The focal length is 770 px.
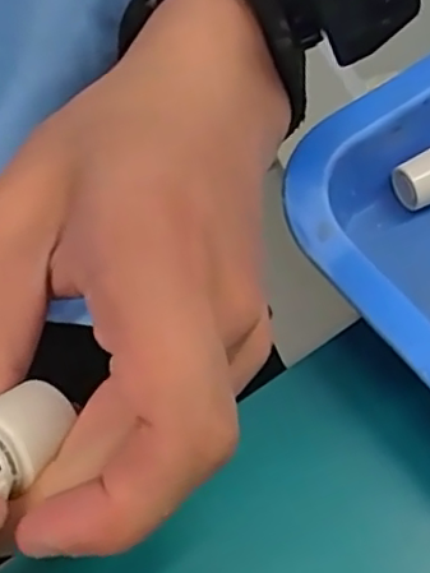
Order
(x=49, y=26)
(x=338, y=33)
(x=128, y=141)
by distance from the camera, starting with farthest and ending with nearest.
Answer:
(x=49, y=26) > (x=338, y=33) > (x=128, y=141)

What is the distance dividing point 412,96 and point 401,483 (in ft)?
0.50

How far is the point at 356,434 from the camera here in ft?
0.95

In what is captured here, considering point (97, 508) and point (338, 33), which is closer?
point (97, 508)

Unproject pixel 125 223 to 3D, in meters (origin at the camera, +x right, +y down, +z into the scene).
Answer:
(-0.018, -0.013, 0.157)

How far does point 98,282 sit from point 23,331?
0.105 feet

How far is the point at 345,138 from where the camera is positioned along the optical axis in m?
0.30

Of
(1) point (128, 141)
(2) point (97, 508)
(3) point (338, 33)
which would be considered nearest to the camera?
(2) point (97, 508)

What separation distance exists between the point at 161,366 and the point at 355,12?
128 millimetres

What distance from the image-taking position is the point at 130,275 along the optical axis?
0.15m

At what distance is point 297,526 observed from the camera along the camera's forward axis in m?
0.29

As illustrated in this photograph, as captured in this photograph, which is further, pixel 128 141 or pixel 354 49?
pixel 354 49

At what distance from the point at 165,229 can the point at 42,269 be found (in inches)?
1.48

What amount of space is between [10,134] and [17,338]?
4.74 inches

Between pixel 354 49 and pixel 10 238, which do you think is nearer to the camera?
pixel 10 238

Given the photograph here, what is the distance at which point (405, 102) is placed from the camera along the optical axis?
1.017 ft

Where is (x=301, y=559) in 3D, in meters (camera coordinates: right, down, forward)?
(0.032, 0.103, 0.283)

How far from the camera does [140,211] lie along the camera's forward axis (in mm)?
161

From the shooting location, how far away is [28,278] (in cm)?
17.8

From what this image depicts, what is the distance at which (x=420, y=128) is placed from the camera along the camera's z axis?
1.059ft

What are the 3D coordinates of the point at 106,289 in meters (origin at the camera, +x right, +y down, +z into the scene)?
(-0.022, 0.001, 0.153)

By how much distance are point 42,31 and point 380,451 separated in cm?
18.8

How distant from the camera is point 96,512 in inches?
5.59
